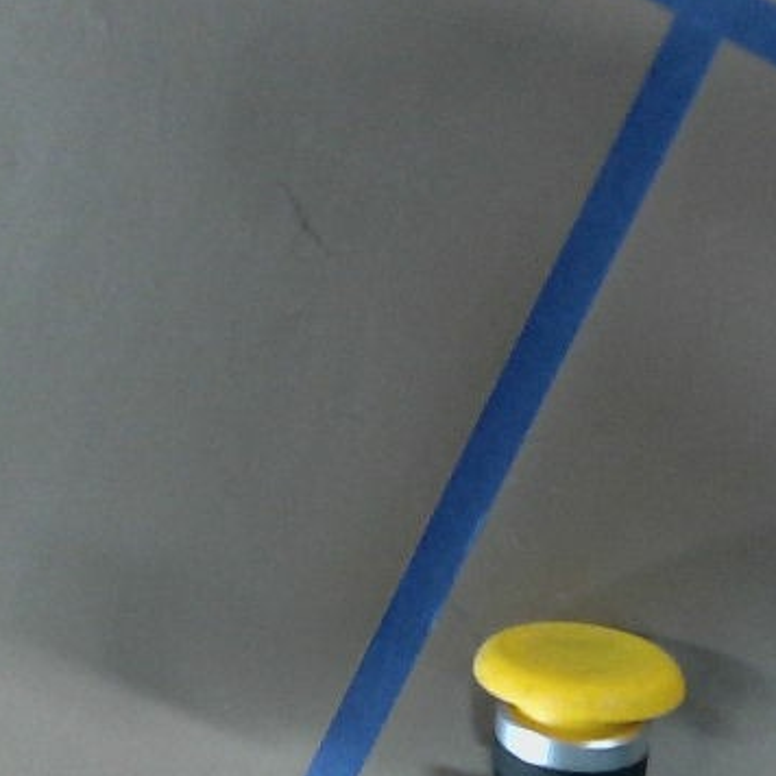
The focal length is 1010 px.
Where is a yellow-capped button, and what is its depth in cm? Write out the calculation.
Pixel: (583, 679)
Opposite edges: (478, 680), (683, 680)
Apparent size = 683 - 478 = 205 px
True size ≈ 3.6 cm
Distance from the camera = focal length * true size / apparent size = 1010 * 3.6 / 205 = 17.7 cm
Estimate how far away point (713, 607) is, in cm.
20.2
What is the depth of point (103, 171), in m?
0.19
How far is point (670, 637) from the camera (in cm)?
20.3
